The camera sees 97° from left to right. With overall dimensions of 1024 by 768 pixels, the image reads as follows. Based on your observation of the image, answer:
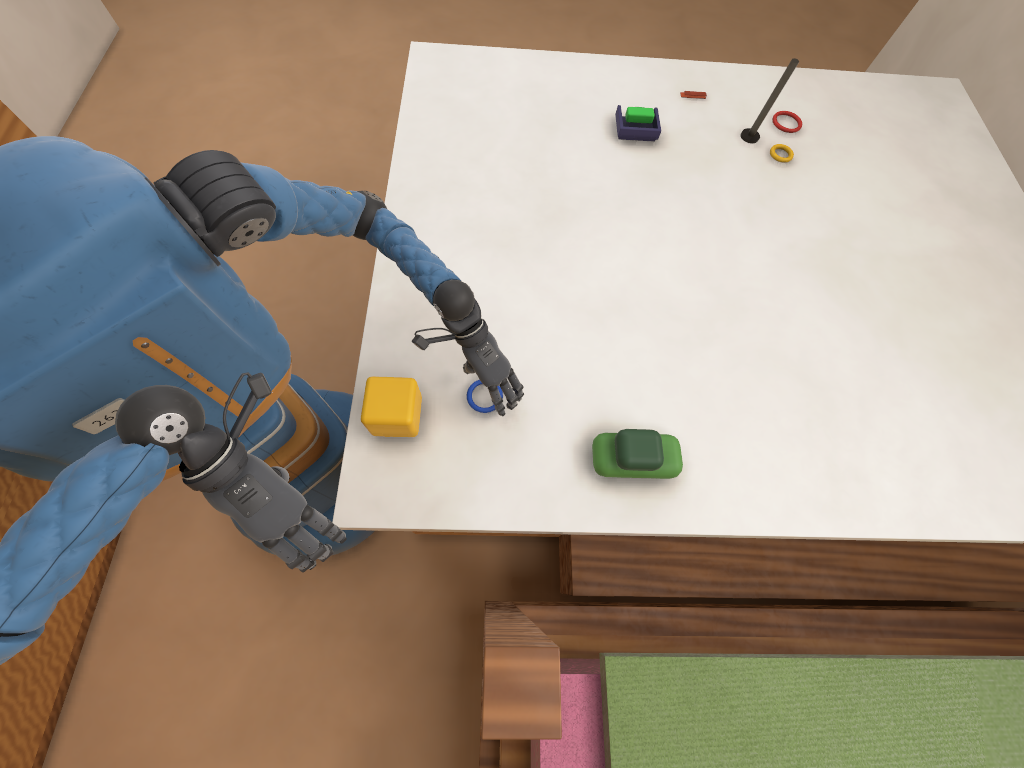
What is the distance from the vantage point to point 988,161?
1383 millimetres

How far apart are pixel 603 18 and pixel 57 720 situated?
411.8 cm

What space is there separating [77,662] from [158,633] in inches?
9.13

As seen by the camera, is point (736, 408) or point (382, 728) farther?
point (382, 728)

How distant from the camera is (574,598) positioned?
1.546 m

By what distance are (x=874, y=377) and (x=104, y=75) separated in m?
3.696

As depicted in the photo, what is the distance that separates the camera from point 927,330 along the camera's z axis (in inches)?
44.30

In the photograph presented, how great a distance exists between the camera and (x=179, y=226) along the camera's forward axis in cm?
56.0

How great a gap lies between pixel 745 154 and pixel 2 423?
1.684 m

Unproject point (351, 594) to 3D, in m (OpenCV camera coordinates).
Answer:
(-0.537, 0.704, 1.514)

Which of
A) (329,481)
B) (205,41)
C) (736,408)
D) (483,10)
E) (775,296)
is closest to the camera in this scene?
(736,408)

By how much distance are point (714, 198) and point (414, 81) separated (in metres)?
0.961

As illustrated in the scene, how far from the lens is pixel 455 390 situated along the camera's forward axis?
3.260 feet

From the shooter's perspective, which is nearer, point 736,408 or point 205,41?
point 736,408

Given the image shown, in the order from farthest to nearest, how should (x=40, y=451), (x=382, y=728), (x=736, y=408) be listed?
(x=382, y=728)
(x=736, y=408)
(x=40, y=451)

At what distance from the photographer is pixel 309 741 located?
1354 millimetres

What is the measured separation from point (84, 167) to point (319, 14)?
118.37 inches

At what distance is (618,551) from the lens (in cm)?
134.7

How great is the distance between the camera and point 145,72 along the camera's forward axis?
96.15 inches

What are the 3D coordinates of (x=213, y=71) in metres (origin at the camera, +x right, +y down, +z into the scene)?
(-1.632, -1.709, 2.475)

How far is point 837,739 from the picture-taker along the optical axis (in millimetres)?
898

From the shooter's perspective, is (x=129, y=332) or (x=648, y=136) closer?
(x=129, y=332)

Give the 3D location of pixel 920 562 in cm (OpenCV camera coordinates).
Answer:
(124.8, 54.5, 138.3)
